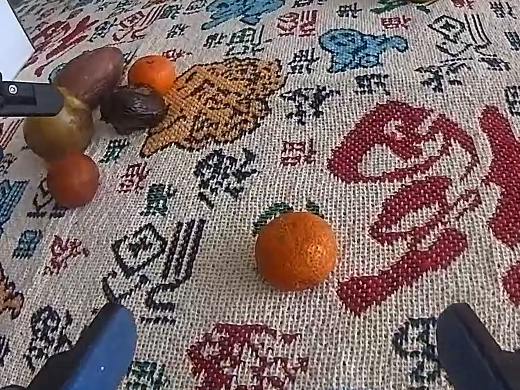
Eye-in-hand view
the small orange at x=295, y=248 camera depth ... 15.9 centimeters.
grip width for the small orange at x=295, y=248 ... 3.2 centimeters.
